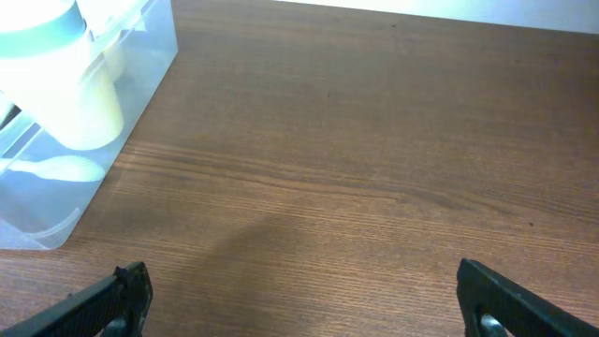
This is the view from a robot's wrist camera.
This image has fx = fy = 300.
| forward reach from the jaw tips to the white spoon at (x=76, y=168) | 0.134 m |
| hand lateral shift for the container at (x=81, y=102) | left by 0.160 m |
| the white spoon at (x=76, y=168) left/right from fingers | left by 0.168 m |
| wrist cam up-down from the gripper axis to the container | up by 0.022 m |
| the container approach depth from the jaw tips | 0.149 m |
